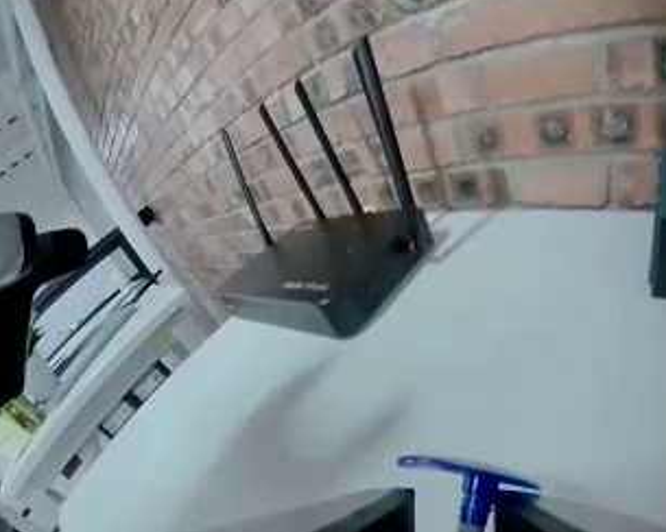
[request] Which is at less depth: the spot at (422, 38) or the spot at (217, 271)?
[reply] spot at (422, 38)
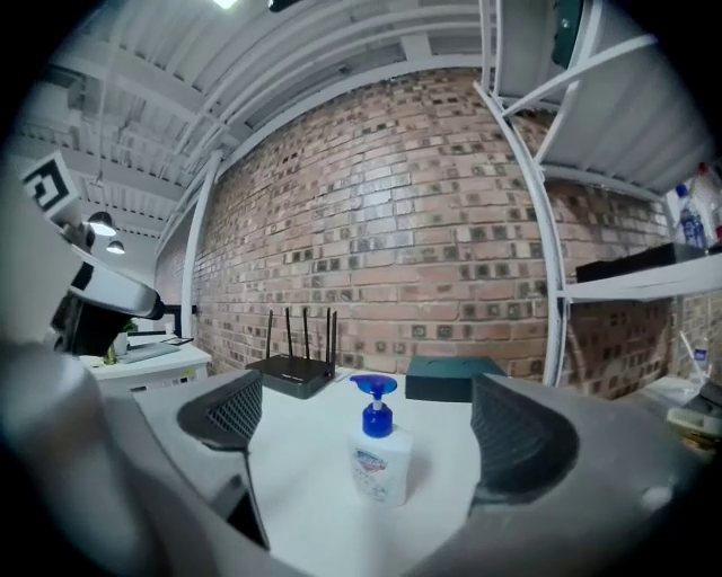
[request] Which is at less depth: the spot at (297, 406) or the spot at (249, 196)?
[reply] spot at (297, 406)
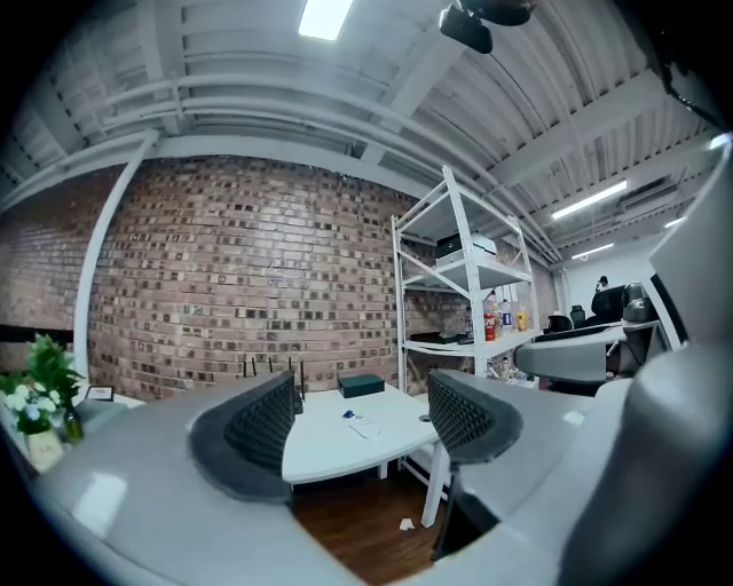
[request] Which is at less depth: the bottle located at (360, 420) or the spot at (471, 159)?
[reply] bottle located at (360, 420)
